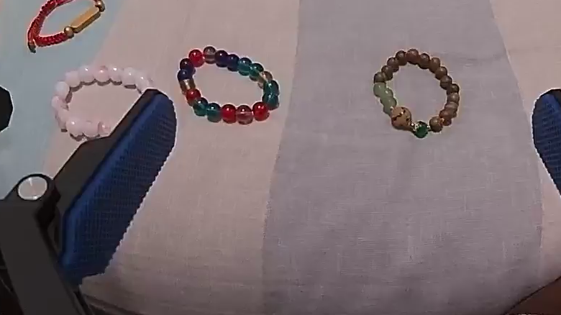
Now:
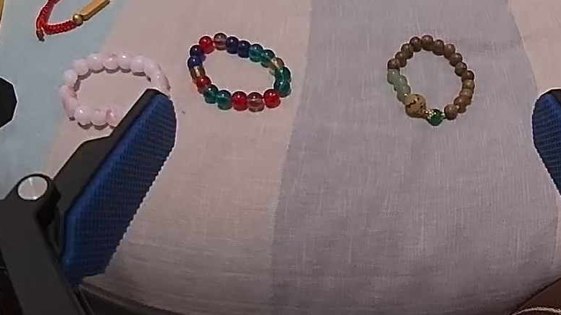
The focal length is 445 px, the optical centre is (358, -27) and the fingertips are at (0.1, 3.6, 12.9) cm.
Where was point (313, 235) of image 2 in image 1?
[305, 245]
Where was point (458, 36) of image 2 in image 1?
[444, 50]
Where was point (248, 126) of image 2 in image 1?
[238, 138]
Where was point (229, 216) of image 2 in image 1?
[222, 227]
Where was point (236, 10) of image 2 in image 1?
[226, 24]
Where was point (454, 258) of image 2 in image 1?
[443, 267]
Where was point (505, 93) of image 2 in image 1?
[492, 106]
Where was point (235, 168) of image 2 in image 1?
[227, 180]
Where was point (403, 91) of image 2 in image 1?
[389, 104]
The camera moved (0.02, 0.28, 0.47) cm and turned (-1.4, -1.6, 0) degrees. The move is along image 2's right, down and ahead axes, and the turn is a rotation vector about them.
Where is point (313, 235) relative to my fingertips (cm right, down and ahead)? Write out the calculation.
Match in image 1: (305, 245)
Lens distortion: too large to triangulate
Estimated depth: about 18.7 cm
Right of the camera: about -2.2 cm
Down from the camera: about 12.7 cm
From the fingertips = (right, down, depth) - fingertips = (-2.2, 12.7, 18.7) - (0.1, 3.6, 12.9) = (-2.3, 9.1, 5.8) cm
Between the fingers? no
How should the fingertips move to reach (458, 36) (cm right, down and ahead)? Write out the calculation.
Match in image 1: (444, 50)
Lens distortion: small
Corrected for the turn = (444, 50) rotated by (1.4, 1.6, 0) degrees = (457, 39)
Shift in y = 39 - 36 = 3 px, too small to triangulate
Estimated depth: about 29.6 cm
Right of the camera: about 6.8 cm
Down from the camera: about 4.3 cm
From the fingertips = (right, down, depth) - fingertips = (6.8, 4.3, 29.6) - (0.1, 3.6, 12.9) = (6.7, 0.7, 16.7) cm
Between the fingers? no
